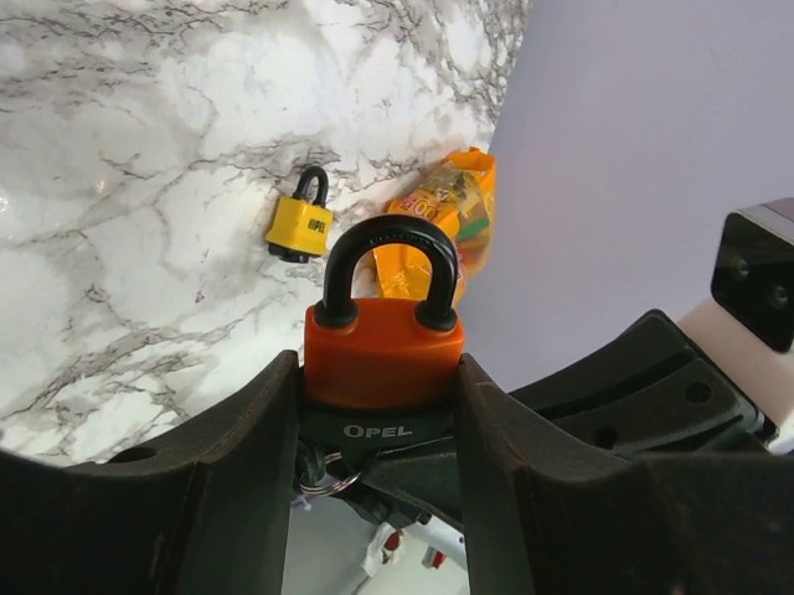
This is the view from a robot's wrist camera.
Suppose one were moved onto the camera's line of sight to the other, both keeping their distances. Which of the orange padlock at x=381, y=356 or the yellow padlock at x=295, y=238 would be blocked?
The yellow padlock
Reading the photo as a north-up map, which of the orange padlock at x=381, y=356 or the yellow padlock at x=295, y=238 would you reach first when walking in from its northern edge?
The yellow padlock
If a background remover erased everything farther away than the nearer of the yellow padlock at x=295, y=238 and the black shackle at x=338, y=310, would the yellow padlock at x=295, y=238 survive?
No
